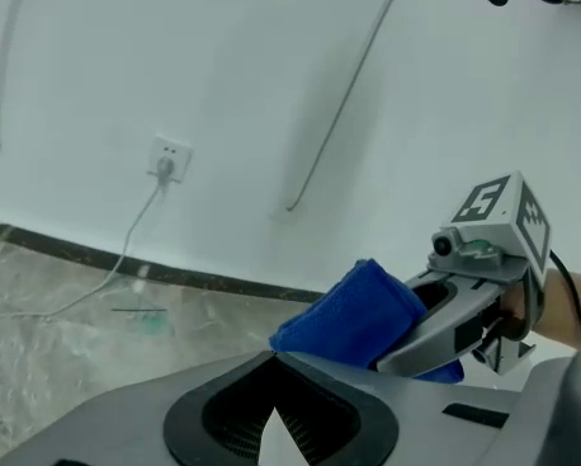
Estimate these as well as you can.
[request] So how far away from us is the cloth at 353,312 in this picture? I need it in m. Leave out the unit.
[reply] 0.108
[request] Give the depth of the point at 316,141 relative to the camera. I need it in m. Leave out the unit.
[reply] 0.477
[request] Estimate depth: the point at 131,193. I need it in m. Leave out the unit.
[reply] 0.389
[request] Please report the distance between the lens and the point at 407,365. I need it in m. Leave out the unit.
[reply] 0.095
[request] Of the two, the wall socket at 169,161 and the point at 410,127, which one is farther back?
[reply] point at 410,127
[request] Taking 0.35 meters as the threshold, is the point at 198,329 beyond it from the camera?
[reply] Yes.
